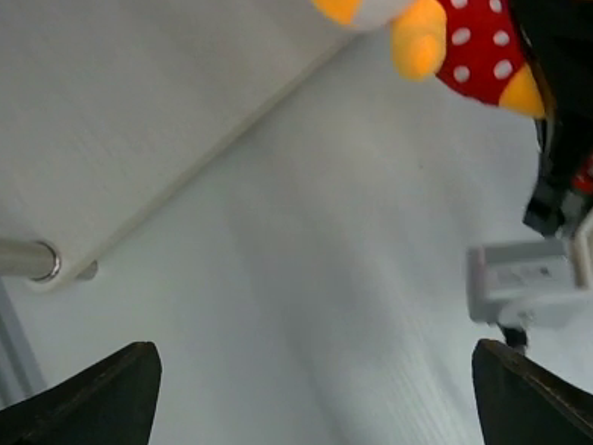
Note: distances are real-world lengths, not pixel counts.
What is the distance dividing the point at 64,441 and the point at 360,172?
1.306ft

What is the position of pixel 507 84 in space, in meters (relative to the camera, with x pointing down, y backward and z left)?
(-0.067, -0.296, -0.104)

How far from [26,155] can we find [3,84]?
5.7 cm

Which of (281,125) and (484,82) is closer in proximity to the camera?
(484,82)

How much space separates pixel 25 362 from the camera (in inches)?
19.54

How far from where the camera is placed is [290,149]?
1.583 feet

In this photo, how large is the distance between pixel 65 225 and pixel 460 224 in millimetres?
294

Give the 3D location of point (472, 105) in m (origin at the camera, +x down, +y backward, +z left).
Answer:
(-0.091, -0.471, -0.138)

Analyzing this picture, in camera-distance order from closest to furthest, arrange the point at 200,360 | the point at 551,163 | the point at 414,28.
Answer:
the point at 551,163 → the point at 414,28 → the point at 200,360

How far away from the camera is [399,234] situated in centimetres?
46.4

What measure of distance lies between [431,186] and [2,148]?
32.2 centimetres

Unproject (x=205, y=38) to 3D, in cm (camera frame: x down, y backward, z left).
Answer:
(-12.9, -43.5, 6.4)

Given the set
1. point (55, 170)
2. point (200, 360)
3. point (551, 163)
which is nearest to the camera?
point (551, 163)

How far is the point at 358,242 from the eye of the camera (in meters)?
0.467

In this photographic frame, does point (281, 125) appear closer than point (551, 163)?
No

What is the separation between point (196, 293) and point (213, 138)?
128 mm

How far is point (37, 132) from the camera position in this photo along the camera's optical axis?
43.9 cm

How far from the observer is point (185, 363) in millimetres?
469

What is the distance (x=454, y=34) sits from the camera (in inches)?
11.73

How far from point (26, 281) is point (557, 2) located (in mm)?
374

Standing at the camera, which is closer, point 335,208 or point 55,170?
point 55,170

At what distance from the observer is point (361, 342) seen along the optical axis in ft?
1.495

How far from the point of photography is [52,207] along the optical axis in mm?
430
